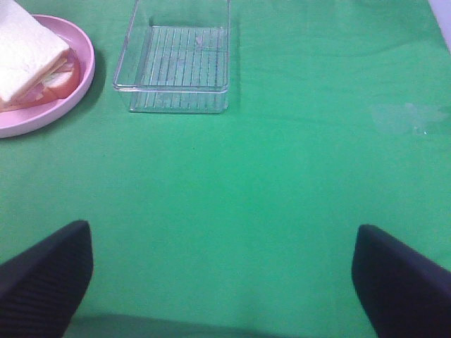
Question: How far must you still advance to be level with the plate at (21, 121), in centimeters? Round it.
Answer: about 31 centimeters

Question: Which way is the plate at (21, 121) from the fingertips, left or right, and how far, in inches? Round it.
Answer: left 9 inches

